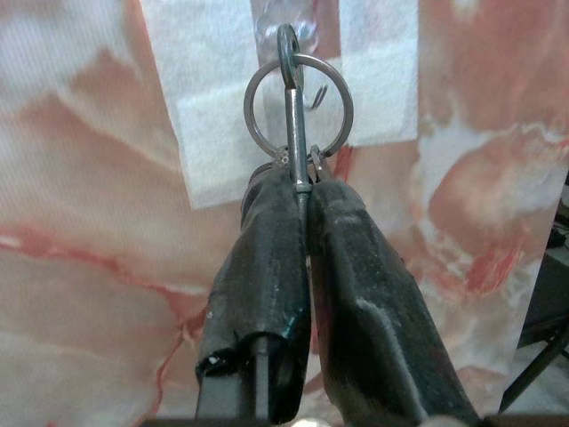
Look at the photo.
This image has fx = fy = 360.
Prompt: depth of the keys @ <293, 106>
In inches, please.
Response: 4.6

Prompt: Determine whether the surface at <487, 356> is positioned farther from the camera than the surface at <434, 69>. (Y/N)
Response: Y

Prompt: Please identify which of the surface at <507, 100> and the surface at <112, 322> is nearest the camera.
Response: surface at <112, 322>

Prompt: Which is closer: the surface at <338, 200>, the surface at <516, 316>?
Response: surface at <338, 200>

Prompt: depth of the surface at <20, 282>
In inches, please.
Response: 4.9

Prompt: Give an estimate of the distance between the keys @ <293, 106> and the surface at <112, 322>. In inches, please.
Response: 4.2

